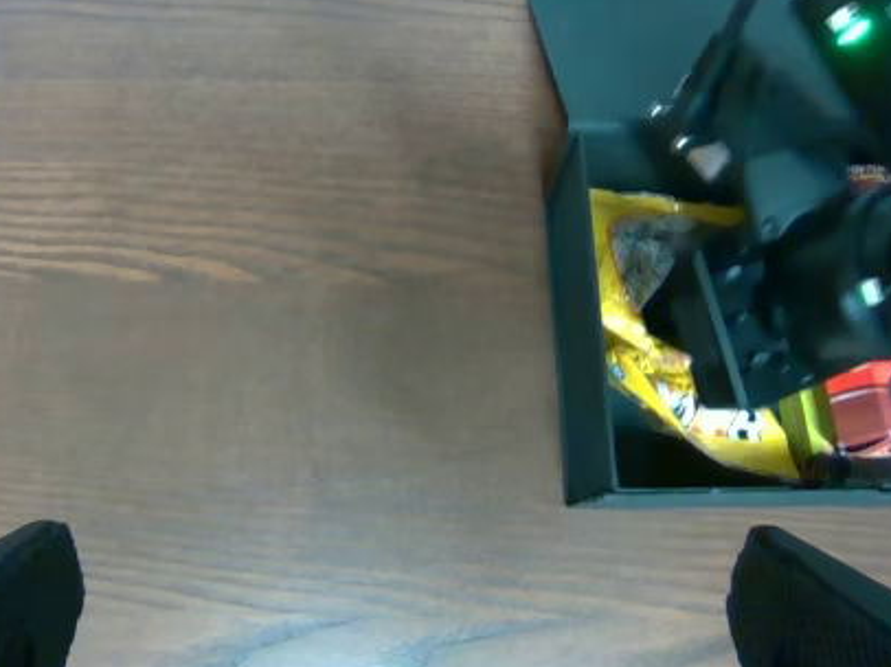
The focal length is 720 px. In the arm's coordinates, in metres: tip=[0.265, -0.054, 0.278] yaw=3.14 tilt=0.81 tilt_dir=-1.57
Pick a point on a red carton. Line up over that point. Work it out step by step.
Red carton: pixel (883, 431)
Spot straight below the gripper: (397, 571)
Error right in the image ≈ 0.211 m
Error up in the image ≈ 0.057 m
Image right, in the arm's axes = (cos(yaw), sin(yaw)) = (cos(3.14), sin(3.14)) = (-1.000, 0.002)
Image up, in the arm's axes = (-sin(yaw), cos(yaw)) = (-0.002, -1.000)
Move = error right * image right + error up * image up = 0.211 * (-1.000, 0.002) + 0.057 * (-0.002, -1.000) = (-0.211, -0.057) m
New position = tip + move = (0.265, -0.054) + (-0.211, -0.057) = (0.054, -0.111) m
Distance to move = sqrt((-0.211)^2 + (-0.057)^2) = 0.219 m
Lined up before moving (within 0.02 m)? 0.219 >= 0.02, so no
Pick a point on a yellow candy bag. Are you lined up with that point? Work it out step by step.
Yellow candy bag: pixel (644, 222)
Spot straight below the gripper: (397, 571)
Error right in the image ≈ 0.132 m
Error up in the image ≈ 0.178 m
Image right, in the arm's axes = (cos(yaw), sin(yaw)) = (cos(3.14), sin(3.14)) = (-1.000, 0.002)
Image up, in the arm's axes = (-sin(yaw), cos(yaw)) = (-0.002, -1.000)
Move = error right * image right + error up * image up = 0.132 * (-1.000, 0.002) + 0.178 * (-0.002, -1.000) = (-0.132, -0.178) m
New position = tip + move = (0.265, -0.054) + (-0.132, -0.178) = (0.133, -0.232) m
Distance to move = sqrt((-0.132)^2 + (-0.178)^2) = 0.222 m
Lined up (within 0.02 m)? 0.222 >= 0.02, so no
